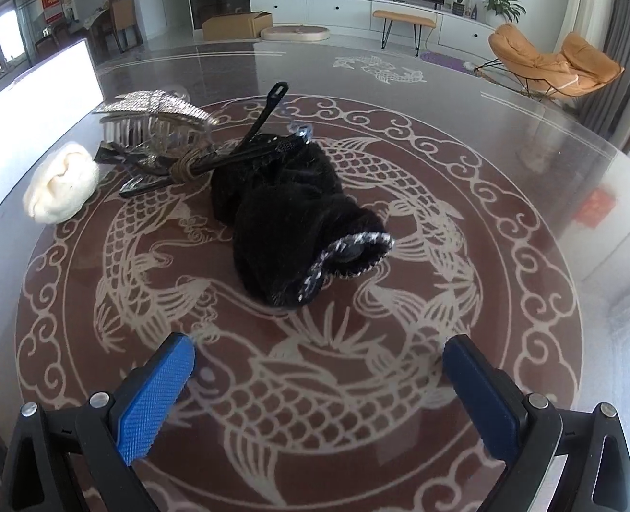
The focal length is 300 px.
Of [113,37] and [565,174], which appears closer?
[565,174]

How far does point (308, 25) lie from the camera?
210.3 cm

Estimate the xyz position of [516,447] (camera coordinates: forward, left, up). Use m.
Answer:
(0.050, -0.051, -0.049)

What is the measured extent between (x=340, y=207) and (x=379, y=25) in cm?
269.4

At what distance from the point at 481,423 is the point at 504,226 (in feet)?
0.410

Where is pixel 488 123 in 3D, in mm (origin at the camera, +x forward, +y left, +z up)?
(228, -167, 126)

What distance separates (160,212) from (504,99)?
1.269 ft

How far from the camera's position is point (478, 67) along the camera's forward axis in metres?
1.474

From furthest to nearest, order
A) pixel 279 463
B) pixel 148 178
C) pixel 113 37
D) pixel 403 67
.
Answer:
pixel 113 37 > pixel 403 67 > pixel 148 178 > pixel 279 463

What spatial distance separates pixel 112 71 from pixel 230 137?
464mm

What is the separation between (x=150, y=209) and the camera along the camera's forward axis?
162mm

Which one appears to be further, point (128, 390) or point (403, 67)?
point (403, 67)

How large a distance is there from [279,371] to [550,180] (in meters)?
0.248

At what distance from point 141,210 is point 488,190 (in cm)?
22.7

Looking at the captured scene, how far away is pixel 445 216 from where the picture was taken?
0.157 meters

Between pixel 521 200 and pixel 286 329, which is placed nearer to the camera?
pixel 286 329

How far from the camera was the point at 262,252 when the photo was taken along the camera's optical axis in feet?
0.323

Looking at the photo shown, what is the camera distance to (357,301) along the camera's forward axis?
0.418ft

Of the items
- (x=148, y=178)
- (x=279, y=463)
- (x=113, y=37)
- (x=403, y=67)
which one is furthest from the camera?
(x=113, y=37)

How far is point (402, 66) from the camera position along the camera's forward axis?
12.02 inches

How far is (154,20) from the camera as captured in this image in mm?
2680

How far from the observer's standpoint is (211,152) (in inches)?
5.53

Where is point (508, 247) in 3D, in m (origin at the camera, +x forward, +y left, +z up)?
(0.144, -0.111, 0.005)
